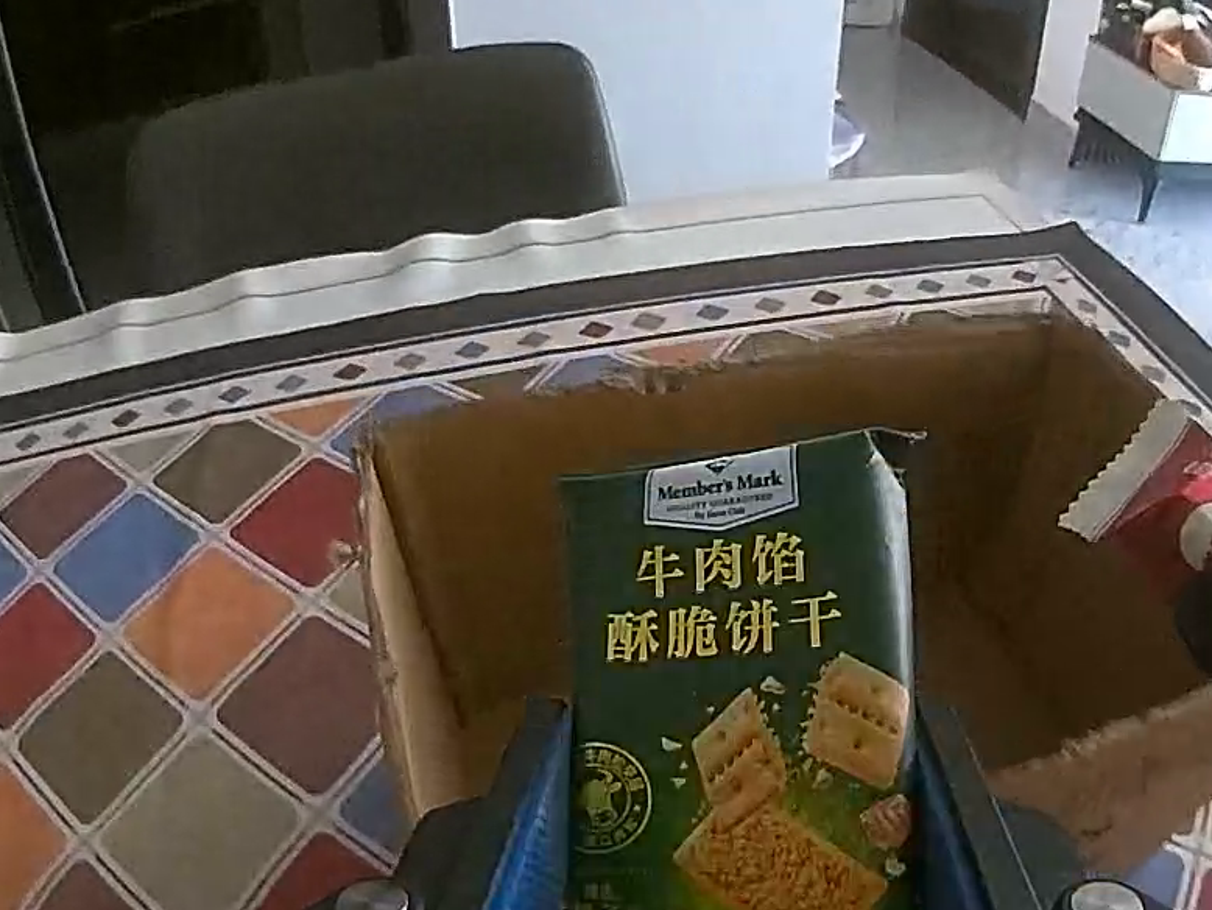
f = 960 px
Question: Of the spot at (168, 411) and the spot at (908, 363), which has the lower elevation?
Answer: spot at (168, 411)

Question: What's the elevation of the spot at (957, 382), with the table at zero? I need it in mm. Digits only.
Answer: 132

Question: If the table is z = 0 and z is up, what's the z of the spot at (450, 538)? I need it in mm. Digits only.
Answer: 108

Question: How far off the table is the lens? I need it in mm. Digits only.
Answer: 315

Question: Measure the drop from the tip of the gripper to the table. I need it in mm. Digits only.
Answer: 201

